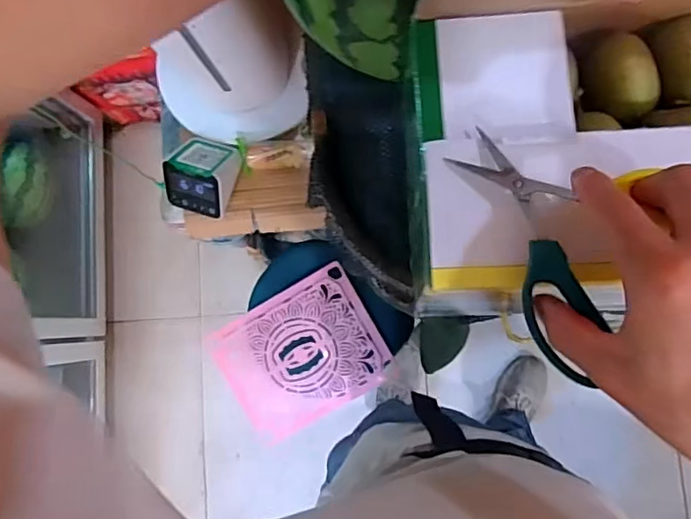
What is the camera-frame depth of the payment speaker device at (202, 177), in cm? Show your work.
Edge pixels: (162, 163), (235, 184)
Real size across the line of sight ≈ 11.8 cm
Apparent size = √((235 − 162)² + (184 − 163)²) = 76 px
Focal length ≈ 560 px
Depth = focal length × real size / apparent size = 560 × 11.8 / 76 = 86.9 cm
